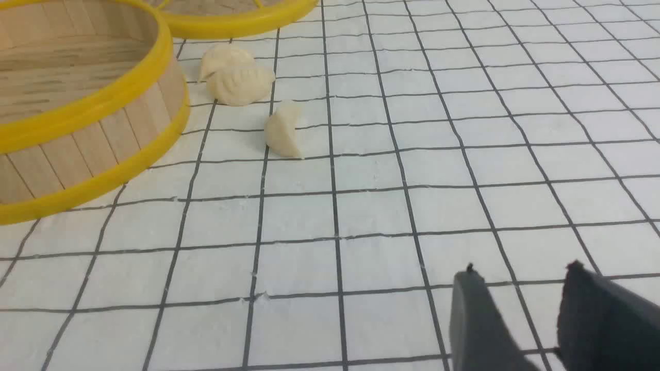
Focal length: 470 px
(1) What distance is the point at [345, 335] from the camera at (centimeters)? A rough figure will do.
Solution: 24 centimeters
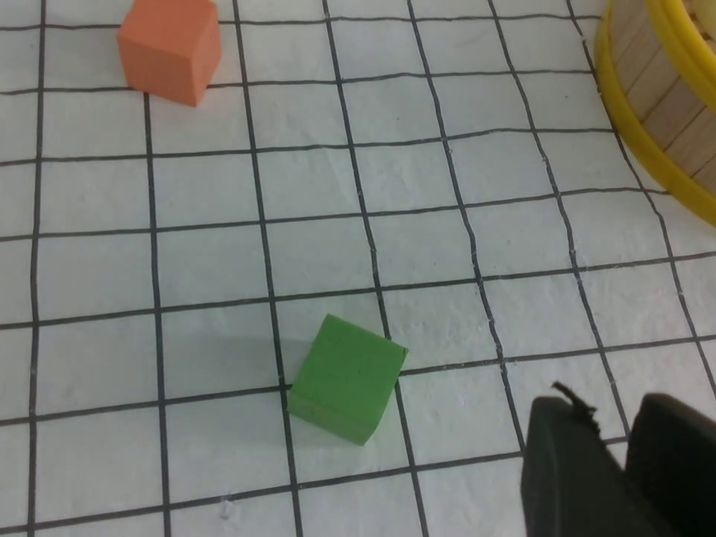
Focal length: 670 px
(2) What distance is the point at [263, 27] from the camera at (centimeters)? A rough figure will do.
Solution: 36 centimeters
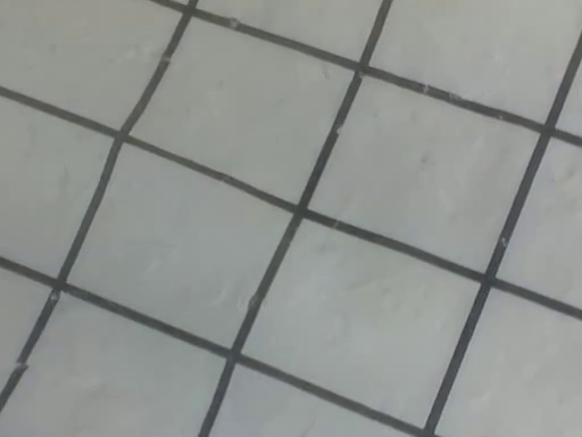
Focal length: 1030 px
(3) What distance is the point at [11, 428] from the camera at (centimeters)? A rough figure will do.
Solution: 25 centimeters
